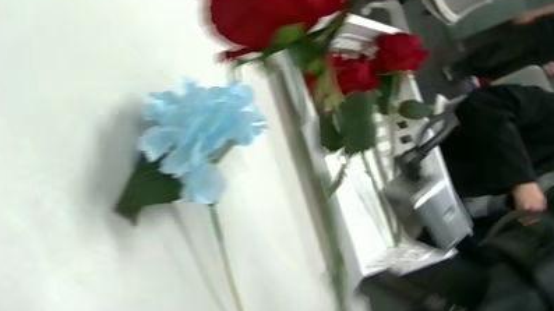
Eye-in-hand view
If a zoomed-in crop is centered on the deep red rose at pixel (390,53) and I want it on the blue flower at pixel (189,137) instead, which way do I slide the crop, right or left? Left
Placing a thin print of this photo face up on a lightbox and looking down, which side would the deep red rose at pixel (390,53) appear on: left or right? Right
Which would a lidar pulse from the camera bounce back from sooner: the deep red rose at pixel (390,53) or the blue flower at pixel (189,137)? The blue flower
